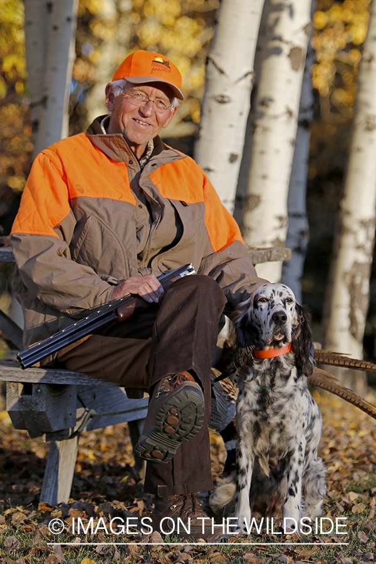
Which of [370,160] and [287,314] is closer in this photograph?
[287,314]

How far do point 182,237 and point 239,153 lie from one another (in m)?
2.50

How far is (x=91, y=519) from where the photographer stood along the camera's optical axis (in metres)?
5.73

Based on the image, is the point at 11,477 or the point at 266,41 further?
the point at 266,41

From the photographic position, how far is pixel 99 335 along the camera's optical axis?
6.18 metres

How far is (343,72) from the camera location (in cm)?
2822

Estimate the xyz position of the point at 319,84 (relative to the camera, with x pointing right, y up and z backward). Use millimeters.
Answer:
(2958, 4434, -25609)

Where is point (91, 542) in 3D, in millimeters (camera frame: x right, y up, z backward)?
(-459, -1235, -5414)

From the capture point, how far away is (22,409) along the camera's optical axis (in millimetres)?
6156

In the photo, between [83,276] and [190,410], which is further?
[83,276]

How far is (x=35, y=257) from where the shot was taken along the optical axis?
244 inches

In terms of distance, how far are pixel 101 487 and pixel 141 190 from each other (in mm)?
2321

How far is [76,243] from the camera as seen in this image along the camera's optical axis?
21.6 feet

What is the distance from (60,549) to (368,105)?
34.4 feet

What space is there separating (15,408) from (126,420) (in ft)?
5.38

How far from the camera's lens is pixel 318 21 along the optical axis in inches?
961

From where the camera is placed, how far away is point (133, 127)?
23.5ft

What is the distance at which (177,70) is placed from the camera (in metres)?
7.27

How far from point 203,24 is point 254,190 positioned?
19226 mm

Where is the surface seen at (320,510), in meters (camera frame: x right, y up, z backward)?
(0.75, -1.30, -6.50)

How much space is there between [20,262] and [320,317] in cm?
1781

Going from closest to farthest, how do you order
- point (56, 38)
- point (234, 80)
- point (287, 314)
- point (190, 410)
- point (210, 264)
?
point (190, 410), point (287, 314), point (210, 264), point (234, 80), point (56, 38)

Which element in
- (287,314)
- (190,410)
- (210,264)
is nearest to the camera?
(190,410)
